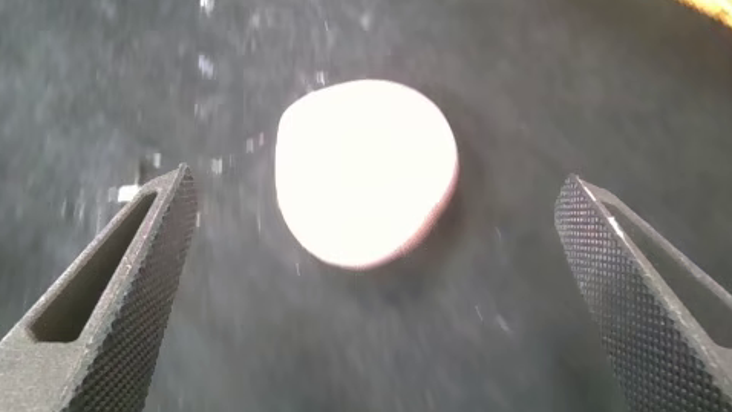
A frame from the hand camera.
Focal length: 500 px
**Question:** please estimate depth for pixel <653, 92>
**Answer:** 19.7 cm

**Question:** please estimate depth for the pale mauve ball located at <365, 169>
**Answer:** 17.4 cm

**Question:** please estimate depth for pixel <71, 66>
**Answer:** 23.6 cm

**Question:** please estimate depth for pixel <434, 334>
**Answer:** 20.6 cm

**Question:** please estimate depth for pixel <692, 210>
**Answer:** 19.3 cm

